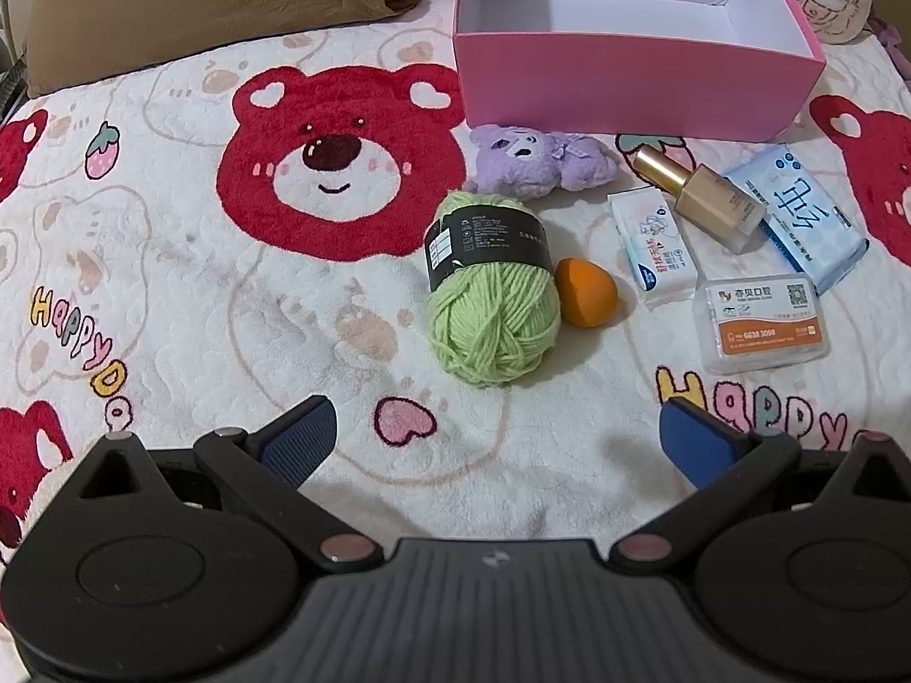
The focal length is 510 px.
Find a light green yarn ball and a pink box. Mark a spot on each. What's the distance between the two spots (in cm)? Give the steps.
Light green yarn ball: at (493, 315), depth ≈ 26.8 cm
Pink box: at (553, 55), depth ≈ 32.5 cm
Difference across the image ≈ 17.9 cm
Depth difference = 32.5 - 26.8 = 5.7 cm
Total distance = sqrt(difference across the image^2 + depth difference^2) = sqrt(17.9^2 + 5.7^2) = 18.8 cm
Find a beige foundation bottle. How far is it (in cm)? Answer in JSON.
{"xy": [708, 199], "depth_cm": 34.5}
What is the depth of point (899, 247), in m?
0.339
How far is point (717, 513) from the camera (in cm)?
6.6
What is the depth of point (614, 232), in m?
0.365
